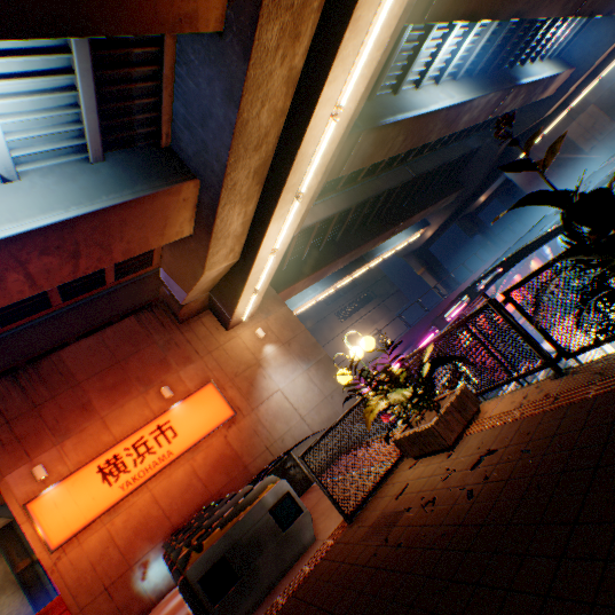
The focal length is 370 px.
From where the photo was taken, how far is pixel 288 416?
14917mm

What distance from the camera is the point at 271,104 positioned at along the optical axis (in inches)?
300

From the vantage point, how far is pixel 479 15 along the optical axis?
486 inches

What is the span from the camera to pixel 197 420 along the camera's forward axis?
13364 mm

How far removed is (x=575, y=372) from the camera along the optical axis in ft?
14.9

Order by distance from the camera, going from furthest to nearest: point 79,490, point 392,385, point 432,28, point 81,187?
point 432,28 → point 79,490 → point 81,187 → point 392,385

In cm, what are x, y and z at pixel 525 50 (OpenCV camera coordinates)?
(1228, -1450, 2169)

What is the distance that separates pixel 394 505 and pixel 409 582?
1.65m

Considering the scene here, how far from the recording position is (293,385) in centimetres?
1570

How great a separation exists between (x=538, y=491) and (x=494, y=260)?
3421 centimetres

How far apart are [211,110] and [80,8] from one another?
294cm

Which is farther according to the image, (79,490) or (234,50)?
(79,490)

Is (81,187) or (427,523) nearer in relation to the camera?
(427,523)

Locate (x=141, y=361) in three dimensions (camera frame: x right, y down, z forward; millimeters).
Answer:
(-6446, 2100, 13897)

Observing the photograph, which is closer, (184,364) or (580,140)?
(184,364)

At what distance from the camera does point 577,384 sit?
13.9 ft

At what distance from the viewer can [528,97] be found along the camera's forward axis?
25.5m

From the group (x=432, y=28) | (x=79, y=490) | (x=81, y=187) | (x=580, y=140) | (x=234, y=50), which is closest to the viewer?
(x=234, y=50)

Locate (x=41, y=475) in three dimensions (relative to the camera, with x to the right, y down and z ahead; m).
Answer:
(-8.09, 5.13, 10.70)

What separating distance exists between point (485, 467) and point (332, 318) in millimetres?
45967

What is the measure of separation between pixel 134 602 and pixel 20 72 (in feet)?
44.0

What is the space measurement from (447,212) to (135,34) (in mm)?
37884

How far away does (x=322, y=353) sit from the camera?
17.0 m
